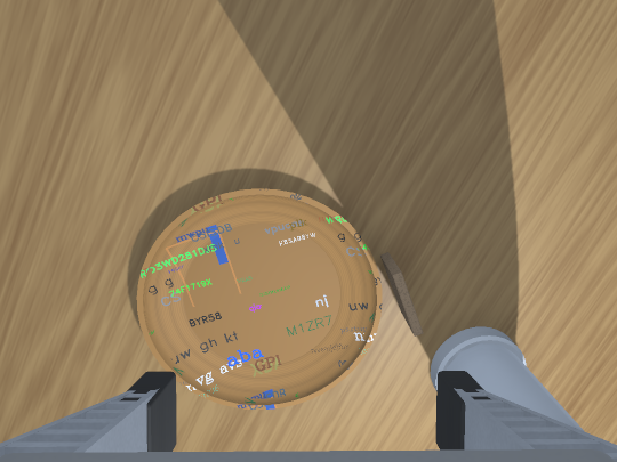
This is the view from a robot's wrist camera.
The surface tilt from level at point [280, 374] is 23°.
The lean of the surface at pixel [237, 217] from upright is 67°.
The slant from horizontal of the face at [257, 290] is 0°.
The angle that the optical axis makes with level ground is 72°.
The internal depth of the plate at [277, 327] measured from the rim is 2cm.
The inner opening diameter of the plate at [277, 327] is 20cm.
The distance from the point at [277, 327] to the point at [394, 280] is 12cm.
